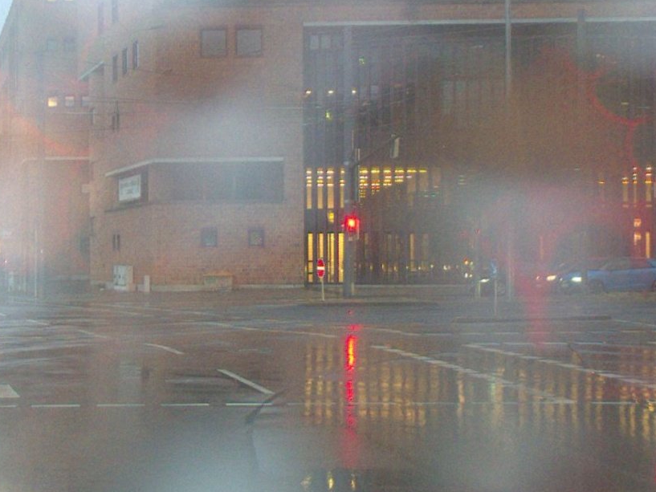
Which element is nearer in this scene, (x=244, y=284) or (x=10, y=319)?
(x=244, y=284)

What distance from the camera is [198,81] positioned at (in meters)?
66.5

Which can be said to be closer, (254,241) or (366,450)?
(366,450)

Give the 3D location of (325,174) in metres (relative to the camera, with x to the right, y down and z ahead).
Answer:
(-0.15, -3.50, 67.23)

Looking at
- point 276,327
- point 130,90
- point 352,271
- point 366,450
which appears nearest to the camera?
point 366,450

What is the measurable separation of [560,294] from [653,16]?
2674cm

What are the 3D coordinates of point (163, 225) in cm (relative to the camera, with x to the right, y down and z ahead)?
(-845, -98, 6626)

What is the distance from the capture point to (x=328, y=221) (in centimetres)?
6712

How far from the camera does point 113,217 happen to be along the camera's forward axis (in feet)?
249

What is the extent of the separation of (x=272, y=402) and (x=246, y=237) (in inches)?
2080

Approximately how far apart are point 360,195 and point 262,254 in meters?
9.55

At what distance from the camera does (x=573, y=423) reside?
140 ft

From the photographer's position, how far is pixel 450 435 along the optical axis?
42981mm

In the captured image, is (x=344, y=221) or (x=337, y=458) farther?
(x=344, y=221)

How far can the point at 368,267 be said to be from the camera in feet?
216

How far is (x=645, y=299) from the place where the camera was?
1705 inches

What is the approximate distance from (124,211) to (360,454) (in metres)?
64.2

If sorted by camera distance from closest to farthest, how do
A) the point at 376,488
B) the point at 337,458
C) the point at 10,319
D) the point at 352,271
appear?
1. the point at 376,488
2. the point at 337,458
3. the point at 352,271
4. the point at 10,319

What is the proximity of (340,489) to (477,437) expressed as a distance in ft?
115

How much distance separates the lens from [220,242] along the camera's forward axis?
6653 cm

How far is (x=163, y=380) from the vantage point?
67.6m

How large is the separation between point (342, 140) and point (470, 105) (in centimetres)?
2411

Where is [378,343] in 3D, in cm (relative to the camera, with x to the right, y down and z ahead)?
(88, 165, 2331)
